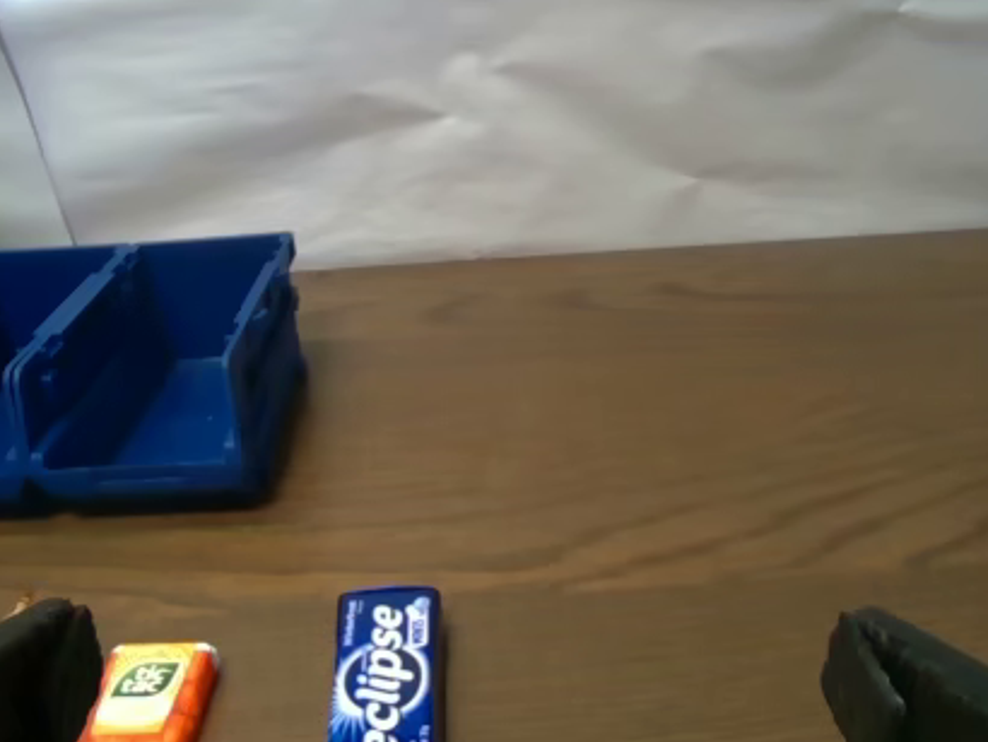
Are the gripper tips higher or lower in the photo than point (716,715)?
Higher
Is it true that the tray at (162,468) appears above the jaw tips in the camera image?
Yes
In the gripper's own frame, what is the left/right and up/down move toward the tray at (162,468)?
141 millimetres left and 133 millimetres down
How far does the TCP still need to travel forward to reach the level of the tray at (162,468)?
About 213 millimetres
